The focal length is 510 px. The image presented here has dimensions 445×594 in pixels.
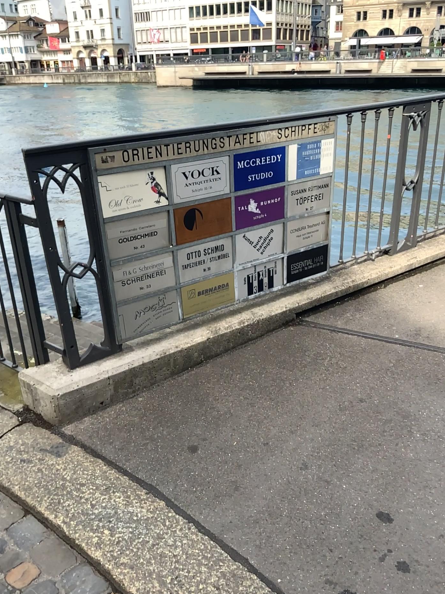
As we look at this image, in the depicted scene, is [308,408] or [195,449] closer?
[195,449]

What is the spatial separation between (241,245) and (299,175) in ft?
1.63

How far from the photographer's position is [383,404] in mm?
2307

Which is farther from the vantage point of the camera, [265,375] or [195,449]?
[265,375]

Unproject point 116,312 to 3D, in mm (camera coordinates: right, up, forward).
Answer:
(-488, -72, 2371)

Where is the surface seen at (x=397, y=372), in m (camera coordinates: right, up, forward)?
(0.85, -0.37, 2.51)

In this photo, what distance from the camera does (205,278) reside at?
2.65 m

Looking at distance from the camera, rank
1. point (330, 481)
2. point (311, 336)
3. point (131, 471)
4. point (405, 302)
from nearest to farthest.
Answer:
point (330, 481), point (131, 471), point (311, 336), point (405, 302)

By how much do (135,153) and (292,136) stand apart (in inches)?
34.8

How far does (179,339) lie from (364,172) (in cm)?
153

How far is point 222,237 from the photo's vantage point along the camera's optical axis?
2.63 m

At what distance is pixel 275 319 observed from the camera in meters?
2.94

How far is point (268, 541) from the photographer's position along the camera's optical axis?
67.7 inches

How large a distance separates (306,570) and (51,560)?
868 millimetres

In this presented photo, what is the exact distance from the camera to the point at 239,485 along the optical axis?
76.7 inches

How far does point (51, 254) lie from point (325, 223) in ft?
5.28

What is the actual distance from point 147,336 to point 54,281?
57 cm

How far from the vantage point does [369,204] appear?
127 inches

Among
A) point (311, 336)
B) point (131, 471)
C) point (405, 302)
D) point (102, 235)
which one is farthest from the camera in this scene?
point (405, 302)

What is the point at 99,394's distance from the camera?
244cm

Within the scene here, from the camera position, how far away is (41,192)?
2071mm

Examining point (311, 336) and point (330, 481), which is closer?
point (330, 481)

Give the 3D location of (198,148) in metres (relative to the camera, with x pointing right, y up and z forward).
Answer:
(-0.11, 0.69, 2.38)
